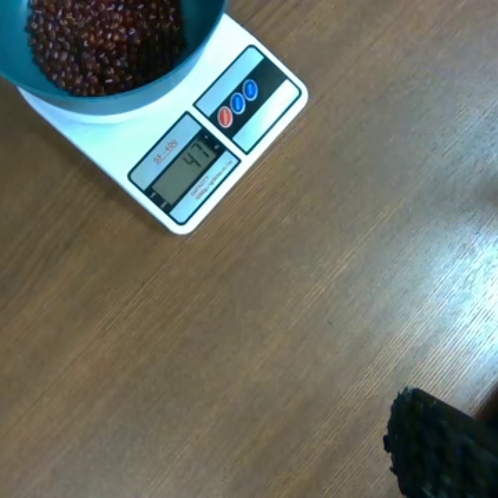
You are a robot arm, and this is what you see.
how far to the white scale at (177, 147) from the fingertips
The fingertips are 262 millimetres from the white scale at (177, 147).
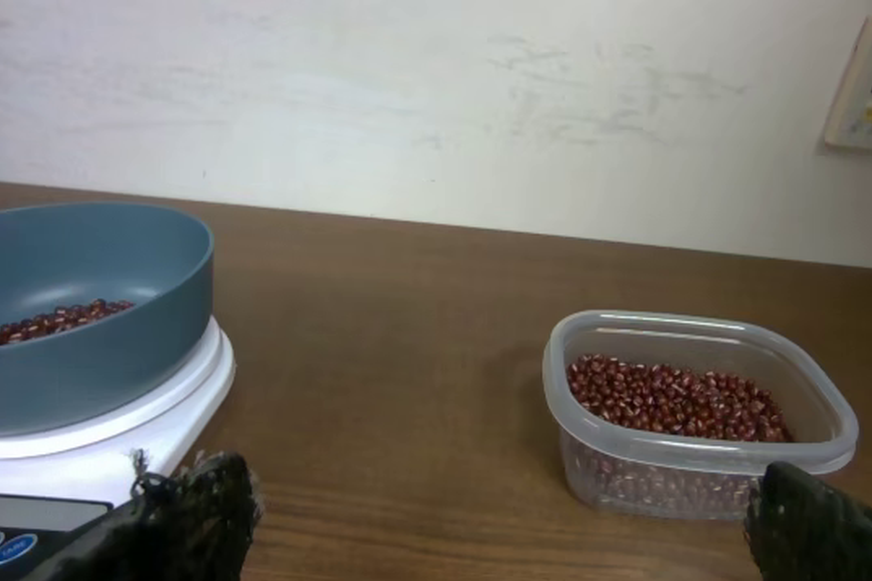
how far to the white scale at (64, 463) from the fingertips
The fingertips are 279 millimetres from the white scale at (64, 463).
